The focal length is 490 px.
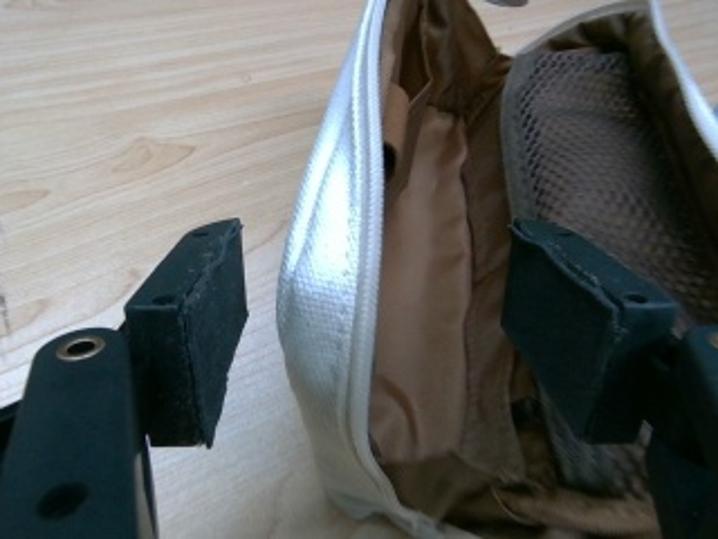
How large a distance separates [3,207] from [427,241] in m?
0.178

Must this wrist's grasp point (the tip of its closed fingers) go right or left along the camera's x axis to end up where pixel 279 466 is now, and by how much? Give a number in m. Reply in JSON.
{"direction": "left", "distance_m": 0.026}

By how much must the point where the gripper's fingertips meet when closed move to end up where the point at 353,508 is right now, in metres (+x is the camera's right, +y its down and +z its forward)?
(-0.003, 0.075, 0.035)

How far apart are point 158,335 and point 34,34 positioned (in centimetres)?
29.0

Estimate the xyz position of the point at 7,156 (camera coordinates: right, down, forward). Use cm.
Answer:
(-15.9, -5.1, 21.3)

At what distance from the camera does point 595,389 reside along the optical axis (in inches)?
3.16

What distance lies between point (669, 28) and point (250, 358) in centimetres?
44.9

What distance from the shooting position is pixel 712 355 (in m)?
0.069

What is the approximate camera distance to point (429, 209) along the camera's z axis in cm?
22.4

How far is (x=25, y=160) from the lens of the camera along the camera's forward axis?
0.213 m

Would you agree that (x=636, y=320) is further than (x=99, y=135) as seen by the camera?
No

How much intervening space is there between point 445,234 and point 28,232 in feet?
0.567

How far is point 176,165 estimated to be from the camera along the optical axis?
226mm

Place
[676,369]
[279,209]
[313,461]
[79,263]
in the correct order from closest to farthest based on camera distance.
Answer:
1. [676,369]
2. [313,461]
3. [79,263]
4. [279,209]

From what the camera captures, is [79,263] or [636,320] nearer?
[636,320]

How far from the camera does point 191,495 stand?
0.467 feet

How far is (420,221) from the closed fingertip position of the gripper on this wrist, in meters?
0.116

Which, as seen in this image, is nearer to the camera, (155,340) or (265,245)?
(155,340)

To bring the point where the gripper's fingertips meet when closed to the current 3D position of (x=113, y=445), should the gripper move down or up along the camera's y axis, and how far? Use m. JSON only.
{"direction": "down", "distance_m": 0.025}

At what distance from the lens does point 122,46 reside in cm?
27.9

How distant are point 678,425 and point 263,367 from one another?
0.129 m

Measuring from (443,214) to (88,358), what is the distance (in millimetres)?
176

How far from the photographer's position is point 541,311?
95mm

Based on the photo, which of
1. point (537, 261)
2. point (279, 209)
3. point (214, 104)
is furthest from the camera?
point (214, 104)

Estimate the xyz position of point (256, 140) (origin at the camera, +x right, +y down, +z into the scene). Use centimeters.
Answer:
(-5.2, -6.5, 24.5)

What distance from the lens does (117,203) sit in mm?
206

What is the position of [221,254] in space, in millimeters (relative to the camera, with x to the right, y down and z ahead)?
(-27, -3, 94)
